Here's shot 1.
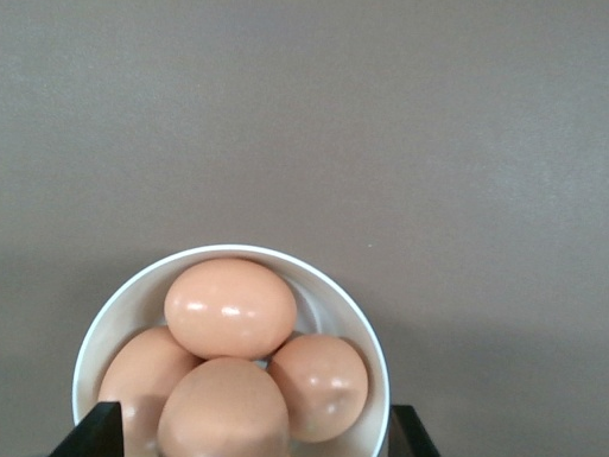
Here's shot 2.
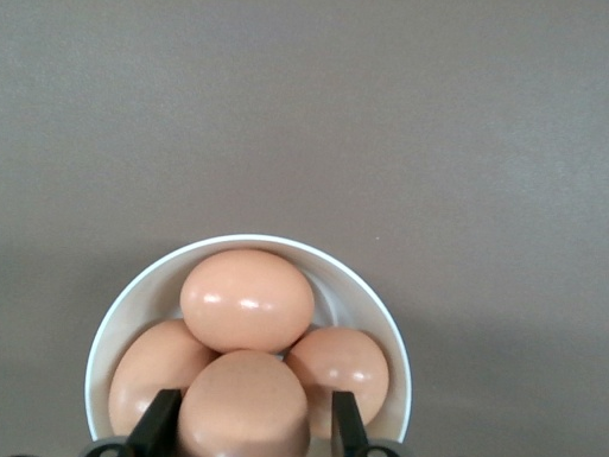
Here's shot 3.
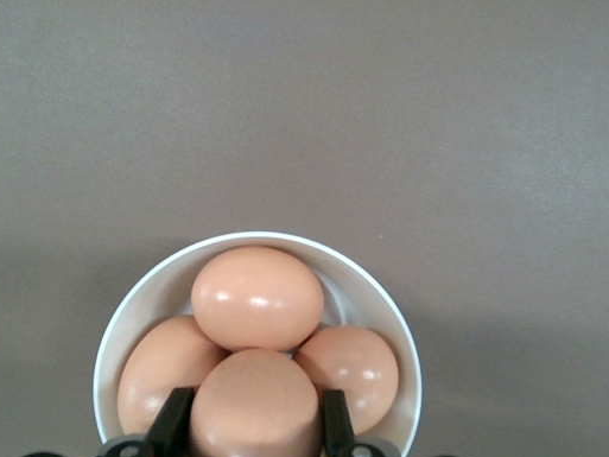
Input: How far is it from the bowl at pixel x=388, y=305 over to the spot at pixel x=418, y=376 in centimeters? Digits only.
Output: 2.8
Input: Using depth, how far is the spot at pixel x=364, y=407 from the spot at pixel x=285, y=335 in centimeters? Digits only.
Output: 3.8
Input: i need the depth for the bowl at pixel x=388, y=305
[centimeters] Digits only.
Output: 17.0
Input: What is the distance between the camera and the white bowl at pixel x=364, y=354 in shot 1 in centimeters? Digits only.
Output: 18.0
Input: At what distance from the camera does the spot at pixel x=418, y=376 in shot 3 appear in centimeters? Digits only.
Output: 16.7
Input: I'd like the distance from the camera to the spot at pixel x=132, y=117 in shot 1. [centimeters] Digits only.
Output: 20.8
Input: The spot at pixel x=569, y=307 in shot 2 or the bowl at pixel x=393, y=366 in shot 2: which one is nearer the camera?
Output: bowl at pixel x=393, y=366 in shot 2
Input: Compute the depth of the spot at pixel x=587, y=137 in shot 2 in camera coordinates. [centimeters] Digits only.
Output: 21.7
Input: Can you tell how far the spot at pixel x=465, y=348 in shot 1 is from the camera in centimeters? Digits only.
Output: 22.2
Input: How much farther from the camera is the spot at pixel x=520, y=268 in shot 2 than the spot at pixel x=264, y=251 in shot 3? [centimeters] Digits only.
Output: 5.1
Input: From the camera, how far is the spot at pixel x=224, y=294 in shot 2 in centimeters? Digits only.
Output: 15.6
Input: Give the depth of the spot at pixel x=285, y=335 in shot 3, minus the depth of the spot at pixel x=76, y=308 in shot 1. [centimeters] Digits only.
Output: -4.8
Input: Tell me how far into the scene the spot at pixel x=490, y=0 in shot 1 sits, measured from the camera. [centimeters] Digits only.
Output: 21.9
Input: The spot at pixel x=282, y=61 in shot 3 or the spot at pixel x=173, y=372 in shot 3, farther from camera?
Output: spot at pixel x=282, y=61 in shot 3
